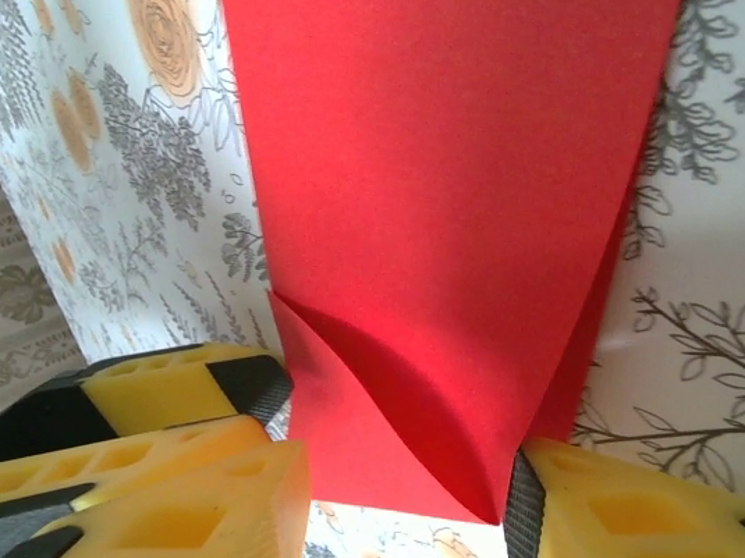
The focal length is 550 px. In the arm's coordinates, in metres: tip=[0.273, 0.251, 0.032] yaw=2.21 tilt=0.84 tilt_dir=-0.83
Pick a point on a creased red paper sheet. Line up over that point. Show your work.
Creased red paper sheet: pixel (447, 80)
Going straight down, the gripper lands at: (477, 407)
Error right in the image ~ -0.010 m
Error up in the image ~ 0.060 m
Image right, in the arm's axes = (cos(yaw), sin(yaw)) = (cos(2.21), sin(2.21)) = (-0.597, 0.803)
Image up, in the arm's axes = (-sin(yaw), cos(yaw)) = (-0.803, -0.597)
Move = error right * image right + error up * image up = -0.010 * (-0.597, 0.803) + 0.060 * (-0.803, -0.597) = (-0.042, -0.044) m
New position = tip + move = (0.273, 0.251) + (-0.042, -0.044) = (0.231, 0.207) m
Length of the move = sqrt((-0.042)**2 + (-0.044)**2) = 0.061 m
Lined up before the move (within 0.02 m)? 0.061 >= 0.02, so no
